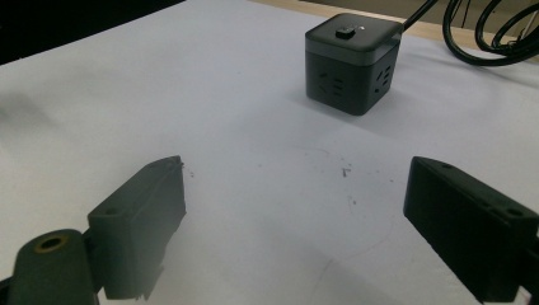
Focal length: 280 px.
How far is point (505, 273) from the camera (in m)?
0.062
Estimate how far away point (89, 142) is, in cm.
23.9
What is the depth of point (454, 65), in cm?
26.5
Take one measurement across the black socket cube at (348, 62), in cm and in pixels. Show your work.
Physical size ≈ 7.3 cm
Edges: (305, 53), (392, 72)
Size in the image = √((392 − 305)² + (72 − 53)²) = 89 px
